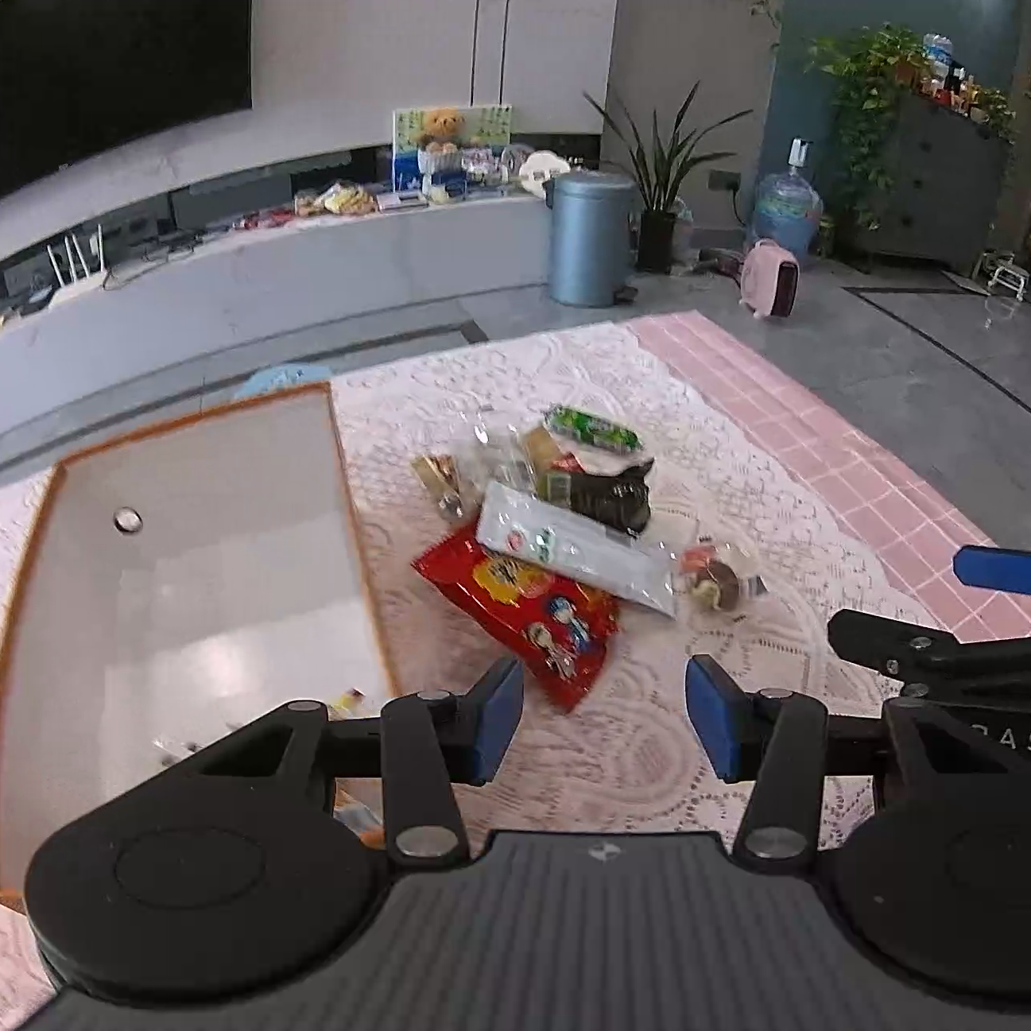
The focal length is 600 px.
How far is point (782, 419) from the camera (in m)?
0.583
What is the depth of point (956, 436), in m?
1.416
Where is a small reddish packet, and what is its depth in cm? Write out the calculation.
Position in the image: (559, 623)
Edge pixels: (459, 530), (601, 666)
Apparent size = sqrt((601 - 459)^2 + (666 - 530)^2) = 197 px
Physical size: about 11.7 cm
Depth = focal length * physical size / apparent size = 600 * 11.7 / 197 = 35.6 cm
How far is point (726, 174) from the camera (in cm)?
213.3
